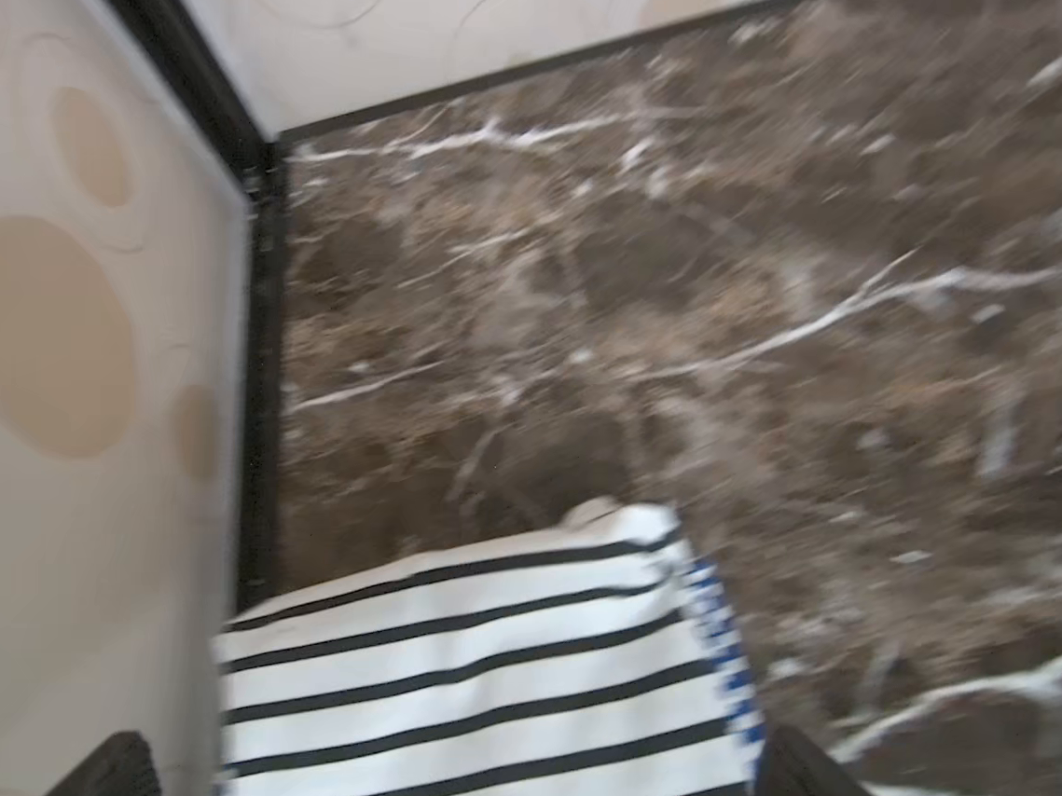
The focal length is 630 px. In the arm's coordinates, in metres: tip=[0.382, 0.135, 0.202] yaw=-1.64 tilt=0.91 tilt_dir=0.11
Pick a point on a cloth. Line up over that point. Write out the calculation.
Cloth: at (492, 723)
Where the gripper would land: (548, 728)
Error right in the image: about -0.020 m
Error up in the image: about 0.002 m
Image right, in the arm's axes = (cos(yaw), sin(yaw)) = (cos(-1.64), sin(-1.64)) = (-0.069, -0.998)
Image up, in the arm's axes = (-sin(yaw), cos(yaw)) = (0.998, -0.069)
Move = error right * image right + error up * image up = -0.020 * (-0.069, -0.998) + 0.002 * (0.998, -0.069) = (0.003, 0.020) m
New position = tip + move = (0.382, 0.135) + (0.003, 0.020) = (0.385, 0.155) m
Distance to move = sqrt(0.003^2 + 0.020^2) = 0.02022 m
Lined up to begin with (within 0.02 m)? 0.02022 >= 0.02, so no
